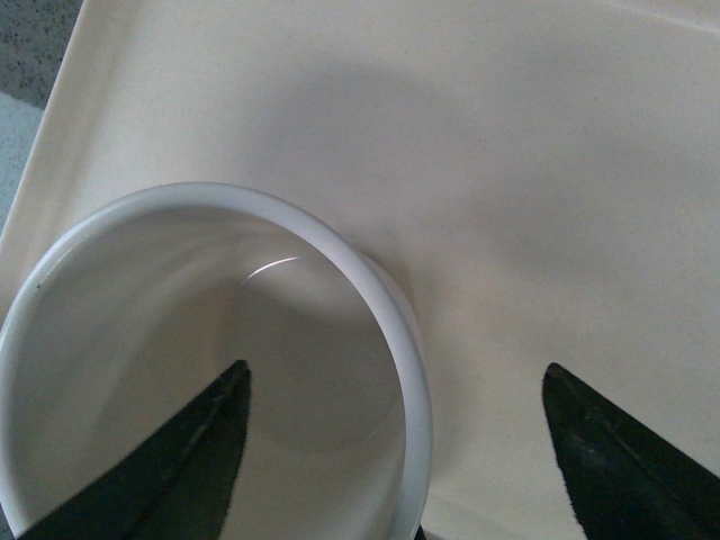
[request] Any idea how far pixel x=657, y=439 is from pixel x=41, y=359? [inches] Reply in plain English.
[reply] The straight-line distance between pixel x=657, y=439 and pixel x=41, y=359 is 4.9 in.
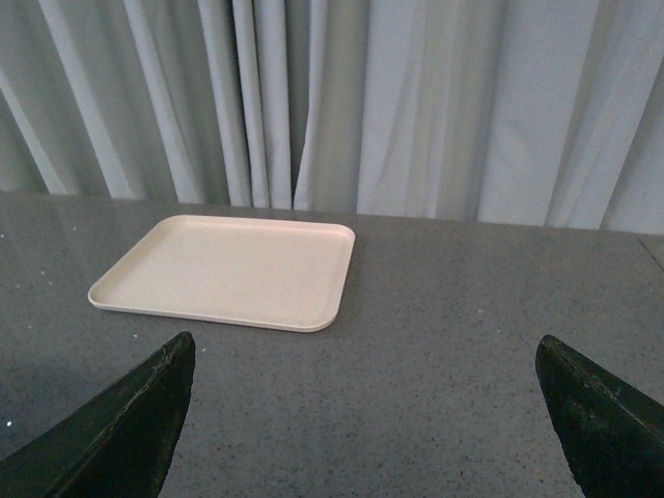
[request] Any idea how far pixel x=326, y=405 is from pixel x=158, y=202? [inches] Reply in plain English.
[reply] The straight-line distance between pixel x=326, y=405 and pixel x=158, y=202 is 20.9 in.
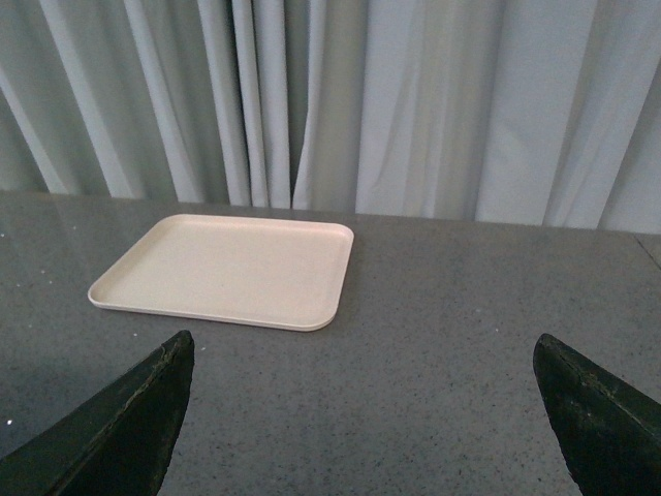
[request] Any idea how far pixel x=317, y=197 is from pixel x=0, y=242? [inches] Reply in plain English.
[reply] The straight-line distance between pixel x=317, y=197 and pixel x=0, y=242 is 19.5 in.
